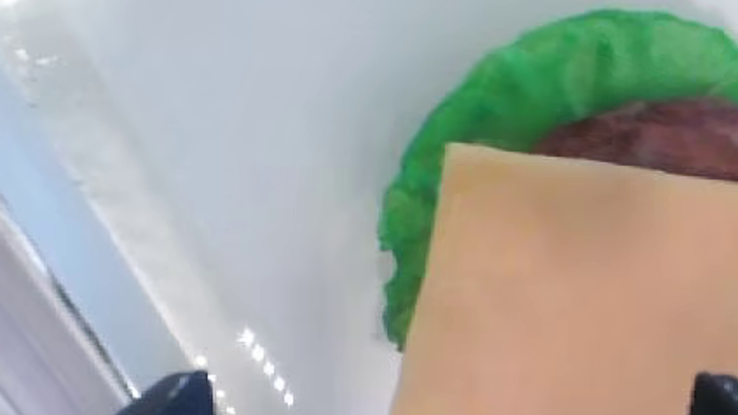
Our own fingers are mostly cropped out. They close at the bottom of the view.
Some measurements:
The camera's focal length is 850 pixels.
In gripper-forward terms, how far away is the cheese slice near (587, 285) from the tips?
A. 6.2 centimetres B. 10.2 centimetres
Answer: A
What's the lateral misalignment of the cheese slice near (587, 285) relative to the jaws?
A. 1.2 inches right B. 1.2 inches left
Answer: A
